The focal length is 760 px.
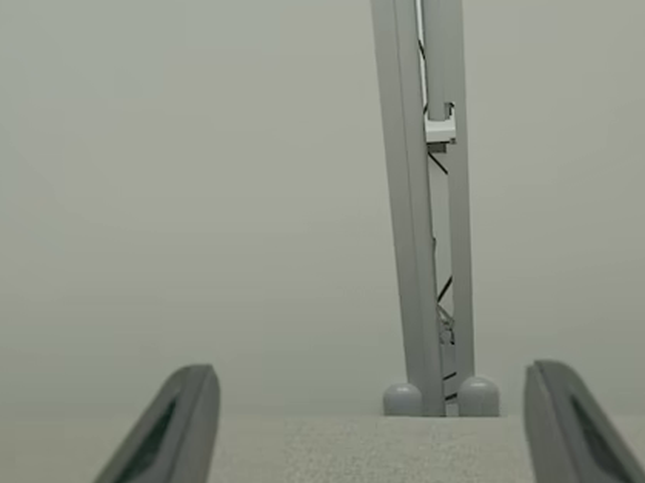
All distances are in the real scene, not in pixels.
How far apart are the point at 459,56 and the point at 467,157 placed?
0.086 meters

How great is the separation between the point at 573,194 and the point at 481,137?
0.095m

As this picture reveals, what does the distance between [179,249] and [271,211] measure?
10.2 cm

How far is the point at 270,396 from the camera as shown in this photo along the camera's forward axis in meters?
0.770

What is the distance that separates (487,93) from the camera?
25.86 inches

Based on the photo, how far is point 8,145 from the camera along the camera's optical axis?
29.42 inches

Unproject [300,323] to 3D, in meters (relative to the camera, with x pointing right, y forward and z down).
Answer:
(-0.022, 0.744, 0.081)

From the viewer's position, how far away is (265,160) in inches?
27.80

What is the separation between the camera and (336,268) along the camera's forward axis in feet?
2.370

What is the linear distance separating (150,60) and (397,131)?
228 millimetres

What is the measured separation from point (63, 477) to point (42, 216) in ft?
1.319

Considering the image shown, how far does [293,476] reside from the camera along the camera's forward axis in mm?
387

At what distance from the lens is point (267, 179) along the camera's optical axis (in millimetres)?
711

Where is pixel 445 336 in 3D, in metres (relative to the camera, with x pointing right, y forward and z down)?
(0.120, 0.739, 0.093)

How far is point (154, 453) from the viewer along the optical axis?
0.301 feet

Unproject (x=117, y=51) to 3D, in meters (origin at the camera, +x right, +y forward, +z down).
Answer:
(-0.181, 0.702, -0.167)

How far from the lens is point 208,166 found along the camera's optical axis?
2.356ft

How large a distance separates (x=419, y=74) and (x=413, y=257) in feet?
0.535
